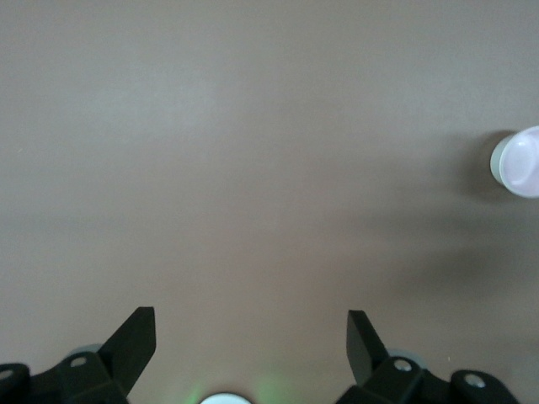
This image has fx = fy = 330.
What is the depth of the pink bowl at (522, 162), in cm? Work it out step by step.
Real span ≈ 10.6 cm
Opposite edges: (514, 134), (514, 194)
Apparent span = 194 - 134 = 60 px
Depth = focal length · real span / apparent span = 330 · 10.6 / 60 = 58.3 cm
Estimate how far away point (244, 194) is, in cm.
62.0
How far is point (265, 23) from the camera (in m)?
0.559
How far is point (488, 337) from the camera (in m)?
0.666
